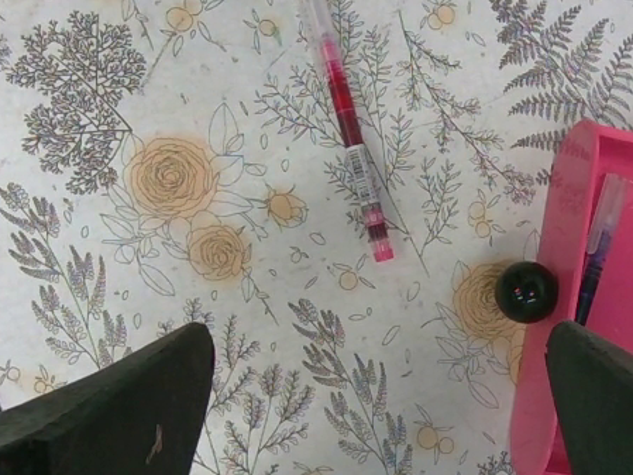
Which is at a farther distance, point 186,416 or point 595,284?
point 595,284

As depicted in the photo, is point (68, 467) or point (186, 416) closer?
point (68, 467)

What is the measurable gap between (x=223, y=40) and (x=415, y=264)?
14.6 cm

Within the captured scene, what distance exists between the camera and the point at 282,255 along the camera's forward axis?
303mm

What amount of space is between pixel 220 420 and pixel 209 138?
0.444 feet

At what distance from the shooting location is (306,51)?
12.28 inches

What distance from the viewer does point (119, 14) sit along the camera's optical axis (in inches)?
11.99

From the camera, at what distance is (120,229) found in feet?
0.973

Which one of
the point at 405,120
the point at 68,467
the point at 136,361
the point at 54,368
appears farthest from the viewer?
the point at 405,120

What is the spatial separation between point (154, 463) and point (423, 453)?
0.217m

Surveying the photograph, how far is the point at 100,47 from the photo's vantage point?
11.91 inches

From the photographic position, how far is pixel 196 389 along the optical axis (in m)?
0.138

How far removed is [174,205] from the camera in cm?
30.0

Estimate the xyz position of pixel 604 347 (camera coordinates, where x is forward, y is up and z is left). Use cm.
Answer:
(11.4, -2.2, -5.7)

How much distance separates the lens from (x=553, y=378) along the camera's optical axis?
0.454 feet

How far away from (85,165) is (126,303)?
0.067 meters

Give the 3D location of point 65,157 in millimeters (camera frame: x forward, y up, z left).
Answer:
(297, 37, 115)

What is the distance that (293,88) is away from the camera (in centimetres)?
31.0

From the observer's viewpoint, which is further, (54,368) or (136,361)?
(54,368)

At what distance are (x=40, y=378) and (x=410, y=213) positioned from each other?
191 mm

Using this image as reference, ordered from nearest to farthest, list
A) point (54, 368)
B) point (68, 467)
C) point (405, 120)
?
point (68, 467) < point (54, 368) < point (405, 120)

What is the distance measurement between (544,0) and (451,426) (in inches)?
9.26

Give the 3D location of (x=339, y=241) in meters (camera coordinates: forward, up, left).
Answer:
(0.306, -0.002, -0.012)
